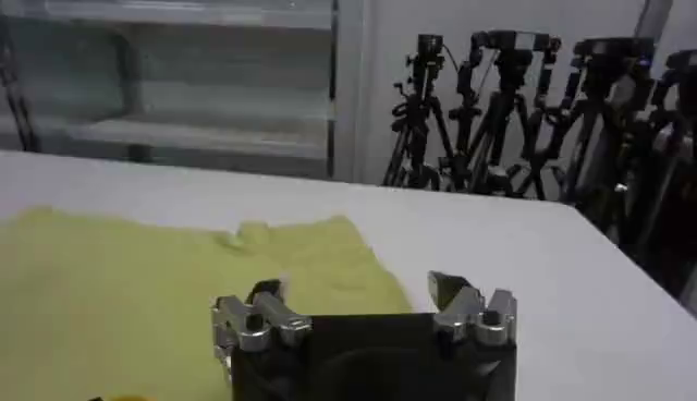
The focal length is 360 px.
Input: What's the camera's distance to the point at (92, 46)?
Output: 1284 millimeters
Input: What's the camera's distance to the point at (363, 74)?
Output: 1505 millimeters
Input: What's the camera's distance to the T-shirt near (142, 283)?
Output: 356 millimeters
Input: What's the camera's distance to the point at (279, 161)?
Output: 1490 millimeters
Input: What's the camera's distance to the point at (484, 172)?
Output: 1176 millimeters
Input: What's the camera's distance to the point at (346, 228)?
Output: 470 millimeters
